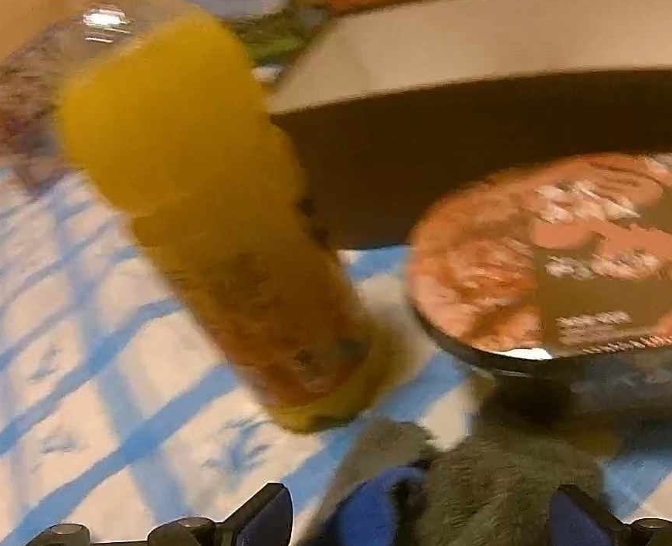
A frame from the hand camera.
Prompt: Seen from the camera, which is farther off, the spot at pixel column 291, row 424 or the grey cloth @ column 500, row 503?
Response: spot at pixel column 291, row 424

Prompt: Is the spot at pixel column 259, row 200 nearer to the camera than the spot at pixel column 649, row 300, or the other way round?
Response: spot at pixel column 649, row 300

Prompt: What depth would a depth sensor at the camera report for the spot at pixel column 581, row 289 in cm?
Response: 21.2

Prompt: What distance separates the spot at pixel column 188, row 46 from the camera in cm?
Response: 21.2

